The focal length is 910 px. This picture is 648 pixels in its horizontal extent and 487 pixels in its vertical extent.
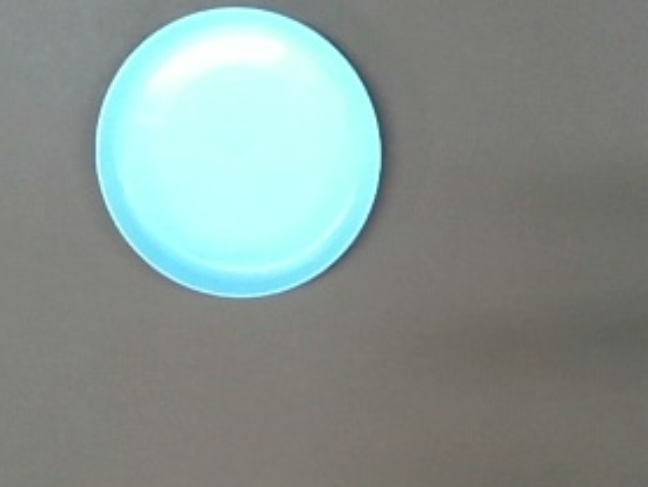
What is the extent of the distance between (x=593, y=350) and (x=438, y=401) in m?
0.11

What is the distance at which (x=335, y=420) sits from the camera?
0.63 metres

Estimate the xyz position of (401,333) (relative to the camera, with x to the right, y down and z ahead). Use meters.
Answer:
(0.053, 0.062, 0.619)

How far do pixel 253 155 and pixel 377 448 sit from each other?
0.22 m

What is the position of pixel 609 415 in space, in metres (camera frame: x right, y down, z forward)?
(0.197, 0.120, 0.622)

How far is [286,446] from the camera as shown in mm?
637

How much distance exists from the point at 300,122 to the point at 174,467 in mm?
261

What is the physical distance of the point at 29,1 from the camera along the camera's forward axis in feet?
1.95

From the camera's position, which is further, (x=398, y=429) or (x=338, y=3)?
(x=398, y=429)

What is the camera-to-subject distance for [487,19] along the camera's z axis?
58.2 centimetres

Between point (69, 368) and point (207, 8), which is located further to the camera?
point (69, 368)

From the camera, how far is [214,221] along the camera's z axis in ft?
1.99

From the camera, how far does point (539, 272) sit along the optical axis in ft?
1.99

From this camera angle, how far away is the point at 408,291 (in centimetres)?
61.4

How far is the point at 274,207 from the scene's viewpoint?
60.3cm

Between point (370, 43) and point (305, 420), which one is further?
point (305, 420)

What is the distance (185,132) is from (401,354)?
0.682ft
